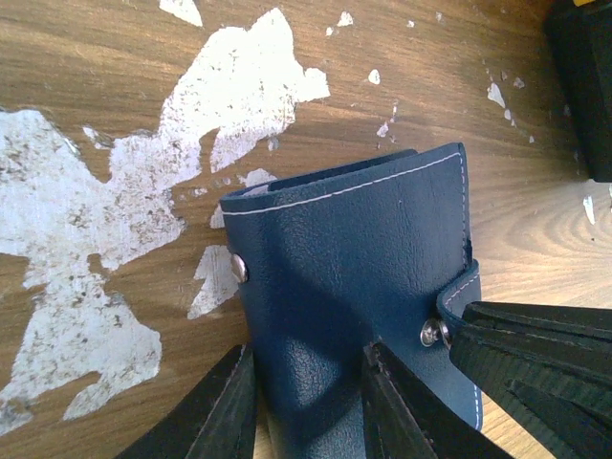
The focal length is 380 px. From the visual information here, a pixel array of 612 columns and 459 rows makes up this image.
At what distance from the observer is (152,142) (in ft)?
0.262

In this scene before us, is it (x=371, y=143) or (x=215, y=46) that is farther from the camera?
(x=371, y=143)

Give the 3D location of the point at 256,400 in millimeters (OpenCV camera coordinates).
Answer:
(-12, 41, 91)

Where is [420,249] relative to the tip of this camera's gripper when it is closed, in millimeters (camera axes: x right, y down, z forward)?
(31, -30, 7)

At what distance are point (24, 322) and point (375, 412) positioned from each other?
2.88 inches

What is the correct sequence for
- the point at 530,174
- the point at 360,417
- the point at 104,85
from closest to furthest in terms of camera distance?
the point at 104,85, the point at 360,417, the point at 530,174

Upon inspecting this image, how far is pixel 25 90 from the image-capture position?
0.067 meters

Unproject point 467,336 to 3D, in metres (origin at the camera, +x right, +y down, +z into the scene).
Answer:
(0.040, 0.025, 0.092)

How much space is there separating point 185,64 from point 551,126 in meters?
0.175

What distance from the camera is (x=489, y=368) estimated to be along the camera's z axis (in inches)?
3.61

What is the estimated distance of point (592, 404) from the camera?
7.4 centimetres

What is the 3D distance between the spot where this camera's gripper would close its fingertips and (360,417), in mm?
19

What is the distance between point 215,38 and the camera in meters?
0.085

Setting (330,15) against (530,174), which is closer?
(330,15)

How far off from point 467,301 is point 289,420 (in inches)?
2.60

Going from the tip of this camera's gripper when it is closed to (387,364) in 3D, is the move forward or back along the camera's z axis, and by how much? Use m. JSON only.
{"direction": "back", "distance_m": 0.017}

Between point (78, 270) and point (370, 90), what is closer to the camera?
point (78, 270)

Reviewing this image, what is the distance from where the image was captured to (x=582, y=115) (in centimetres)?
18.2

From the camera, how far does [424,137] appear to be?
128mm

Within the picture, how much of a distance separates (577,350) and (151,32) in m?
0.112

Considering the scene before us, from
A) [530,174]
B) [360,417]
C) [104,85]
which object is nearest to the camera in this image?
[104,85]

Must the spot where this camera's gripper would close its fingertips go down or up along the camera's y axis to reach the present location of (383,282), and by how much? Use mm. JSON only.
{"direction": "up", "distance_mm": 22}

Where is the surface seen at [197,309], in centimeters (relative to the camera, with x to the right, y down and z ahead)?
(-2.5, 1.8, 8.9)

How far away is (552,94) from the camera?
0.176m

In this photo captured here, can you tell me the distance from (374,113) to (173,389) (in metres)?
0.094

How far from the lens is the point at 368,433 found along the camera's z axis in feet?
0.287

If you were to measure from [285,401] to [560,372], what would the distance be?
0.194 ft
